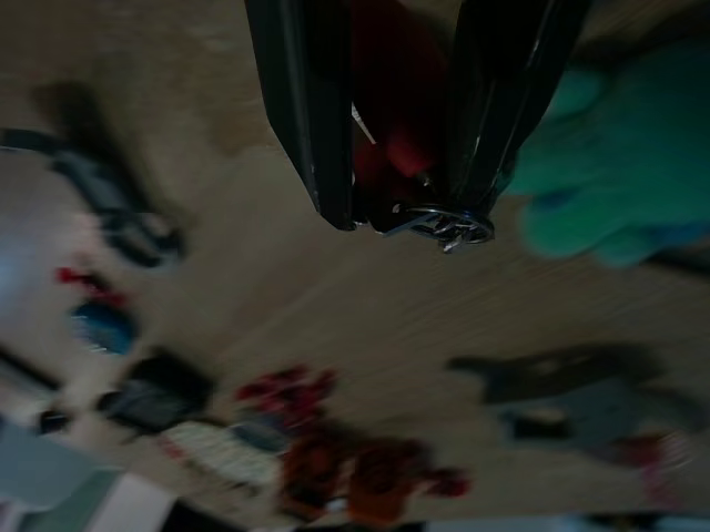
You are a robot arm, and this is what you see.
Is the spot at column 430, row 442 or the spot at column 107, row 185 the nearer one?
Answer: The spot at column 107, row 185 sits closer.
Estimate the real-world distance between the spot at column 342, row 317 and the spot at column 404, row 385.
Answer: The distance is about 9.8 centimetres.
If I'm looking through this camera, how far away is the spot at column 456, row 161?
Answer: The camera is 8.1 centimetres from the spot at column 456, row 161.
